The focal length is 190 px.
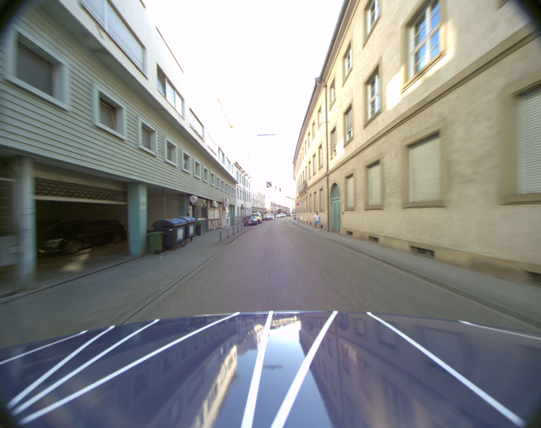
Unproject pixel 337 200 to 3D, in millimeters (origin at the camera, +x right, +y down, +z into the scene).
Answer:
(5059, -1227, 14599)

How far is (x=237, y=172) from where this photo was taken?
3258 cm

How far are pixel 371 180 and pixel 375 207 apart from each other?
54.2 inches

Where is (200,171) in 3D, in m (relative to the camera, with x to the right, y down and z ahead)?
(-5.33, -3.34, 14.26)

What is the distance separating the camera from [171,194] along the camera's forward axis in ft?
37.7

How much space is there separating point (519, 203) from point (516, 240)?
2.37ft

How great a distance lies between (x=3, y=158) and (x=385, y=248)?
37.3 ft

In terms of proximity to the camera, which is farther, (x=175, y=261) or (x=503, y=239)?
(x=175, y=261)

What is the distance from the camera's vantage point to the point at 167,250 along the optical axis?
8.97 metres

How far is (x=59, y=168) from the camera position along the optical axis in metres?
4.71

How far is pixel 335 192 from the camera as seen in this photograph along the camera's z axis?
587 inches

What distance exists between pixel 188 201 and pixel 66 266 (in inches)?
261

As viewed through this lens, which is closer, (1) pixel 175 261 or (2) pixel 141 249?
(1) pixel 175 261

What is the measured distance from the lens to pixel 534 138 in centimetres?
367

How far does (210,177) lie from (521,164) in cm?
1670

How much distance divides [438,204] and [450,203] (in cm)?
47

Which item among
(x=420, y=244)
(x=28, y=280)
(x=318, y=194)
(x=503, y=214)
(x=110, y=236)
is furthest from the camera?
(x=318, y=194)

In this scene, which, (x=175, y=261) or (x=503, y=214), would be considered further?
(x=175, y=261)

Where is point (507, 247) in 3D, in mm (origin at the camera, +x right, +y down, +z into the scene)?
(4901, 653, 3954)

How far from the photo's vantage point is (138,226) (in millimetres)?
7772

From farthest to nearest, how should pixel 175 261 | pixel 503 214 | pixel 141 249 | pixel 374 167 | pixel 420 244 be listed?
pixel 374 167 → pixel 141 249 → pixel 175 261 → pixel 420 244 → pixel 503 214

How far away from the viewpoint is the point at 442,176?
532 centimetres

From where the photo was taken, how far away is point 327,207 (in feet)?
53.9
